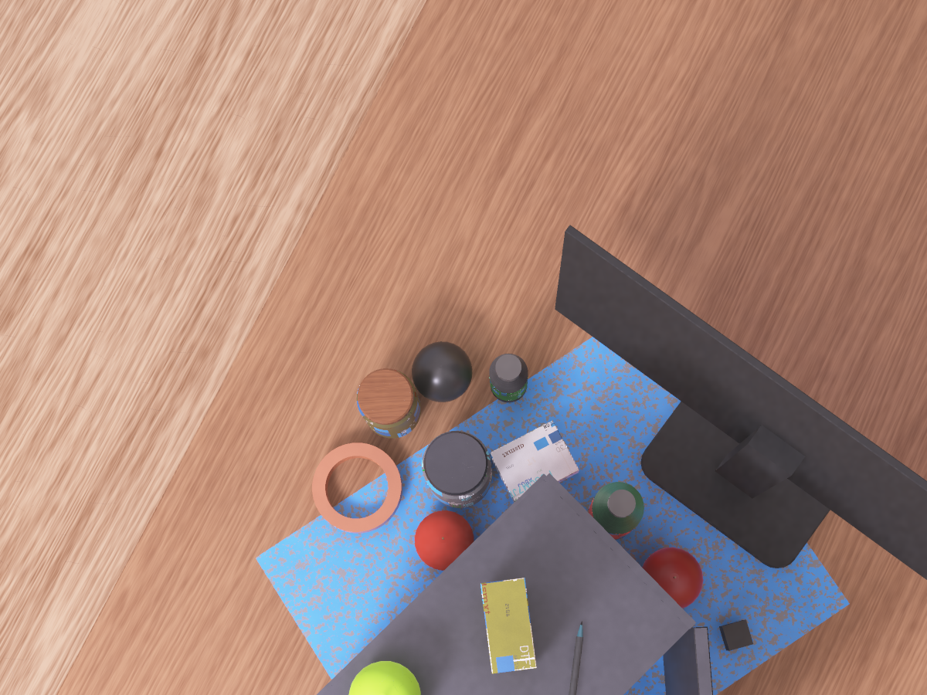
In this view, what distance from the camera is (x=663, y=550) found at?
1852 millimetres

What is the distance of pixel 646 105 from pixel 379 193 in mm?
357

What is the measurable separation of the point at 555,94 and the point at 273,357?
48.8 cm

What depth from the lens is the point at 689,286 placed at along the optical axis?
1959 mm

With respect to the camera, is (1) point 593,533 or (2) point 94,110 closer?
(1) point 593,533

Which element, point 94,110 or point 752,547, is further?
point 94,110

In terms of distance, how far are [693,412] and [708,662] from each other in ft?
1.463

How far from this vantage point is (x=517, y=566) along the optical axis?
1.561 m

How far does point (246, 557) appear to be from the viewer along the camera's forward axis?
1914 millimetres

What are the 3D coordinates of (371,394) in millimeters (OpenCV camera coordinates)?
(-106, 55, 1822)

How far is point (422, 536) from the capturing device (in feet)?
6.084

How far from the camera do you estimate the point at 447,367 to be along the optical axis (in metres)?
1.875

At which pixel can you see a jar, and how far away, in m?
[457,469], 1.779 m

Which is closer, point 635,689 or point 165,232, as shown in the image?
point 635,689

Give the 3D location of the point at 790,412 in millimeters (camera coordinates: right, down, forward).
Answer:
(316, 63, 1522)

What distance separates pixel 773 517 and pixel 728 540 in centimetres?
6.0

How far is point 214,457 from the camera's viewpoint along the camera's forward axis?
193.8 cm

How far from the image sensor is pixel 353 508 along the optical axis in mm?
1921
